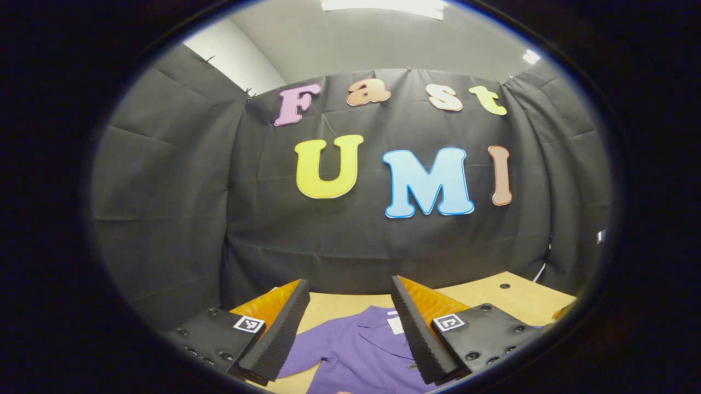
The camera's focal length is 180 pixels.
How far does the camera sit from the point at (x=292, y=264) (millimetres)? Roughly is fine. Number only. -> 797
At what distance from the camera does the point at (x=490, y=235) appear (millimetres)? Roughly is fine. Number only. -> 567
Depth of the point at (x=369, y=197) from the viewer (millimetres)? Roughly is fine. Number only. -> 768
I need to know which is nearer the camera, the point at (x=254, y=230) or the point at (x=431, y=263). -> point at (x=431, y=263)
In this image, is the point at (x=367, y=244) over 500 mm away from the camera? Answer yes or no. -> Yes.
distance from the point at (x=369, y=197) to the point at (x=212, y=170) (millimetres)? Roughly is fine. Number only. -> 985
Please give distance of the point at (x=367, y=244) from the point at (x=292, y=264). (Unit: millimetres) Roughly is fine. Number only. -> 398
